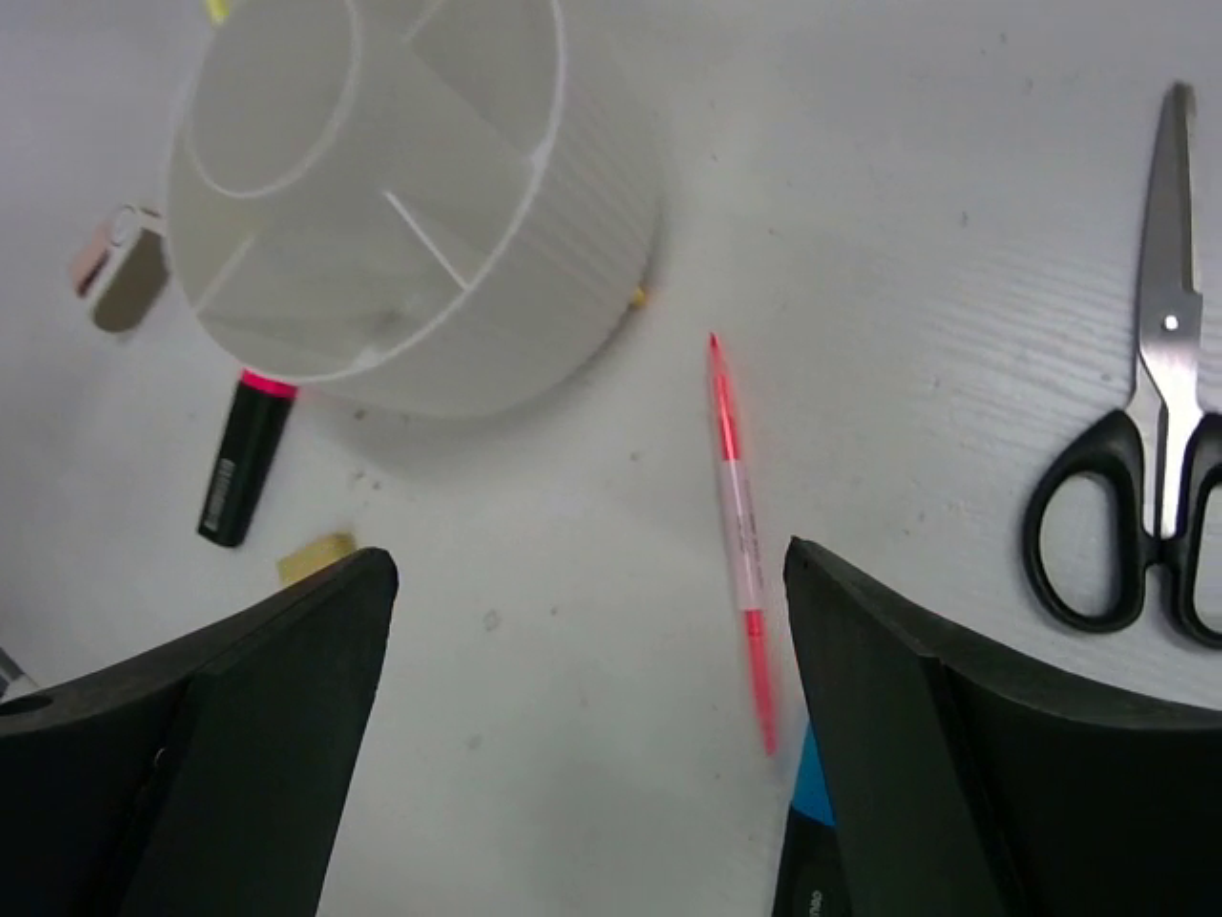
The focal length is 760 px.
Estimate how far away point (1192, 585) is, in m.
0.192
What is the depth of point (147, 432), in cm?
37.7
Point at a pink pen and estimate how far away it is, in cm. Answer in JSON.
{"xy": [736, 491], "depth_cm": 25.0}
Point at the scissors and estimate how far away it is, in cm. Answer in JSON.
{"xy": [1156, 449], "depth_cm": 20.0}
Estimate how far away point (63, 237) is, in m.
0.426
